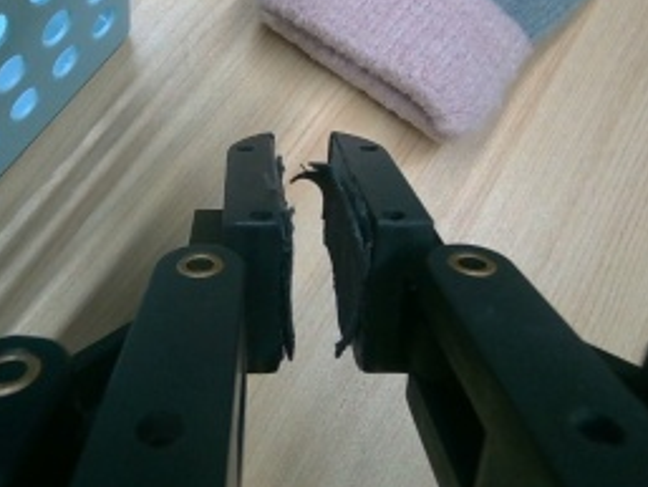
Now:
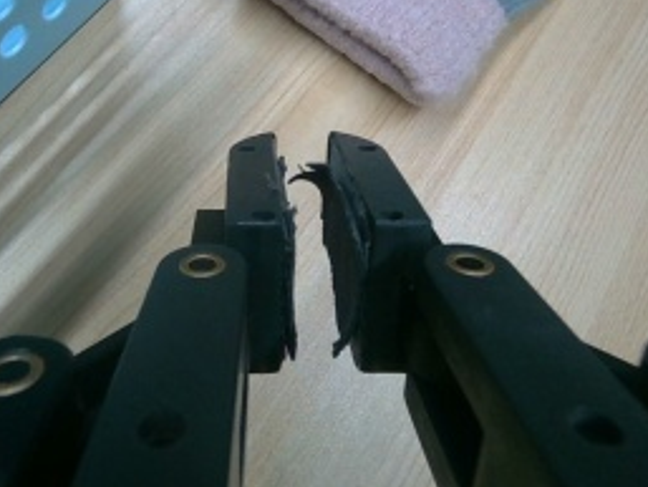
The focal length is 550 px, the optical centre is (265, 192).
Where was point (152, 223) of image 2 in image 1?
hidden
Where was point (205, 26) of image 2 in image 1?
[219, 67]
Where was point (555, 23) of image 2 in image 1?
[580, 43]
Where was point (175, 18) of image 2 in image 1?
[187, 61]
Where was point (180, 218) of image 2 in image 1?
hidden
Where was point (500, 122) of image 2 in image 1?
[526, 152]
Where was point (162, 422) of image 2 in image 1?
on the gripper
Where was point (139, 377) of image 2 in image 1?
on the gripper
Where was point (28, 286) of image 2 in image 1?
hidden
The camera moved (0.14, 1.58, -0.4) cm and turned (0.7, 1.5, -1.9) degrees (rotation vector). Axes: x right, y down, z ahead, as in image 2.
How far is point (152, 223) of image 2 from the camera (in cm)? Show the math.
Match in image 1: hidden, so can't triangulate
Depth: about 15.1 cm
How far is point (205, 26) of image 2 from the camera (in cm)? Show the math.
Match in image 1: (219, 67)
Lens distortion: small
With the camera's turn undone = (219, 67) rotated by (-0.7, -1.5, 1.9) degrees = (209, 72)
Shift in y = 72 - 26 = 46 px
Pixels from centre = 72 - 192 = -120 px
Depth = (focal length * move down - pixels from centre * move ahead) / shift = (550 * 1.58 - (-120) * (-0.4)) / 46 = (869 - 48) / 46 = 821 / 46 = 17.8 cm
